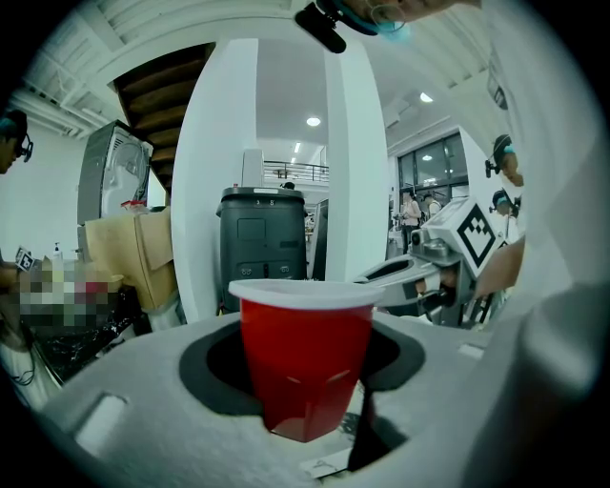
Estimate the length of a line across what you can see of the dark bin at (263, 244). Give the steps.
Physical span: about 52.7 cm
Edges: (220, 249), (305, 248)
Apparent span = sqrt((305 - 220)^2 + (249 - 248)^2) = 85 px
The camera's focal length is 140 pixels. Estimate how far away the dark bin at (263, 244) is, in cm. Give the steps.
Distance from the camera = focal length * physical span / apparent span = 140 * 52.7 / 85 = 86.8 cm
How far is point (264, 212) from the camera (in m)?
0.80
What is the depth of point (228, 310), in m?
0.82
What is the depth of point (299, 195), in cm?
84.8
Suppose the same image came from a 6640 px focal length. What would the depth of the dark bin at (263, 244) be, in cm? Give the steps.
Distance from the camera = focal length * physical span / apparent span = 6640 * 52.7 / 85 = 4116.8 cm
